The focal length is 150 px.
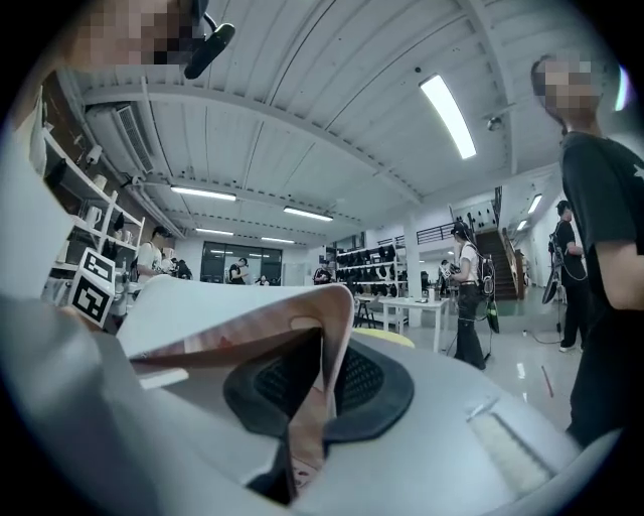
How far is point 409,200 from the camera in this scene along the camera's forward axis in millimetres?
3222

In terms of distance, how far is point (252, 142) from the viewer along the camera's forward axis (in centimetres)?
165.8

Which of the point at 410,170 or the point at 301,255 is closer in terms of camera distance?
the point at 410,170

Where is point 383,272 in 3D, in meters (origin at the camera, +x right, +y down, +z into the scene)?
(1.264, 0.412, 3.184)

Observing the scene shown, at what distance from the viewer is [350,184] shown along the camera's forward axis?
9.034 feet

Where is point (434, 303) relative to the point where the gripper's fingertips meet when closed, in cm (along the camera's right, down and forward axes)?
(130.0, 54.7, 143.3)

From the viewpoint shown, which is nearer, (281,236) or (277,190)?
(277,190)

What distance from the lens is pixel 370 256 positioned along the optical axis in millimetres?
3669

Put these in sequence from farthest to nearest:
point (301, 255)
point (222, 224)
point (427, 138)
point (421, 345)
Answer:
point (301, 255) > point (222, 224) > point (421, 345) > point (427, 138)

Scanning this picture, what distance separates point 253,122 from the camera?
1.355 meters

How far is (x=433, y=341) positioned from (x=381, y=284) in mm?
1543

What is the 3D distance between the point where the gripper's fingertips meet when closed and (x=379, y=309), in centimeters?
413.8

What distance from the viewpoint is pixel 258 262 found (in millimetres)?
5370

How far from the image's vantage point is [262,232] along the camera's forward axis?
491.1cm

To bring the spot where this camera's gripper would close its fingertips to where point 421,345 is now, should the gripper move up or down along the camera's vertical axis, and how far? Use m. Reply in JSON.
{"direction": "down", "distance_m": 1.394}

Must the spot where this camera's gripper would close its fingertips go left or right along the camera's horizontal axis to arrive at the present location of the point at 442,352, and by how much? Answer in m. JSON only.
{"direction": "right", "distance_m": 1.641}

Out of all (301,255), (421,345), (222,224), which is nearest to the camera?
(421,345)

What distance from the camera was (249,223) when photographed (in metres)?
4.490

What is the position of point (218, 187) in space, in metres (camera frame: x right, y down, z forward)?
(-2.115, -1.296, 2.464)

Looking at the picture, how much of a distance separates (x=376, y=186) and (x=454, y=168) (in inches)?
58.27

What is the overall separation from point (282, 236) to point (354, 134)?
4.113 metres

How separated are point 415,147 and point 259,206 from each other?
3.431 metres

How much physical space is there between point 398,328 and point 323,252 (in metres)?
3.753

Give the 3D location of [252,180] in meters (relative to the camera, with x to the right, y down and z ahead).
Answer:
(-1.390, -1.365, 2.498)

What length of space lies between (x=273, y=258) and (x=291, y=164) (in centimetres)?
414.0

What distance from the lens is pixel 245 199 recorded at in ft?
9.042

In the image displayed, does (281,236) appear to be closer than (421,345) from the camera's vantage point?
No
